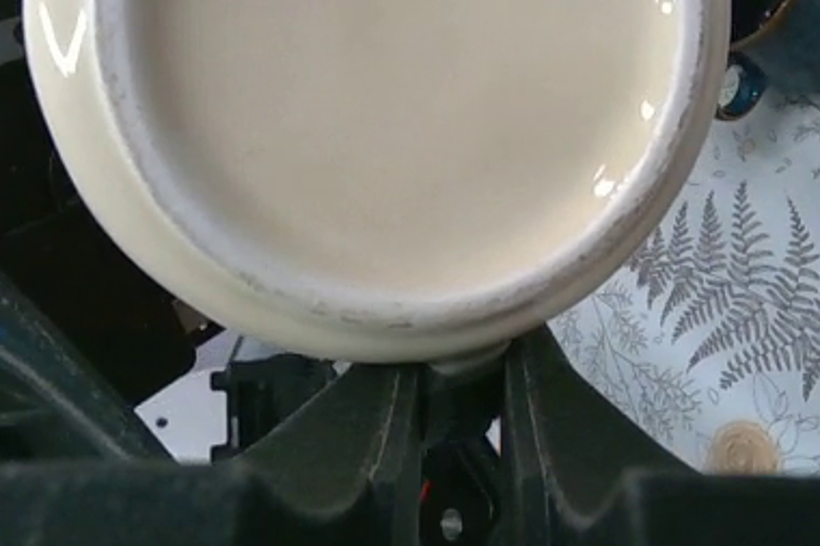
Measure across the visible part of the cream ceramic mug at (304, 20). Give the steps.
Physical span ≈ 8.0 cm
Opposite edges: (26, 20), (728, 20)
Apparent span = 728 − 26 = 702 px
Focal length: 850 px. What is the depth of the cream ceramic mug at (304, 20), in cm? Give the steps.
Depth = focal length × physical span ÷ apparent span = 850 × 8.0 ÷ 702 = 9.7 cm
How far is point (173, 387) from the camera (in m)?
0.50
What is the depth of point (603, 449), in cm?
8.2
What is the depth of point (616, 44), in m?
0.10
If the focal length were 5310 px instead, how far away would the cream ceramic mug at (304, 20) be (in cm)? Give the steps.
Depth = focal length × physical span ÷ apparent span = 5310 × 8.0 ÷ 702 = 60.5 cm
